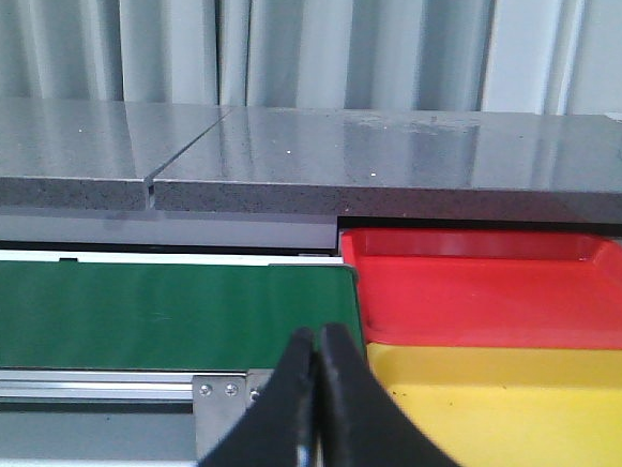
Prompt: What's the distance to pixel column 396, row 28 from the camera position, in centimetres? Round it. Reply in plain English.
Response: The depth is 119 centimetres.

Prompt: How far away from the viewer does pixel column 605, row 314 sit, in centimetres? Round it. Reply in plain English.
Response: Its depth is about 53 centimetres.

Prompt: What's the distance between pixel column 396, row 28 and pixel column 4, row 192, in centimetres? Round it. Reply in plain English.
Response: About 89 centimetres, straight-line.

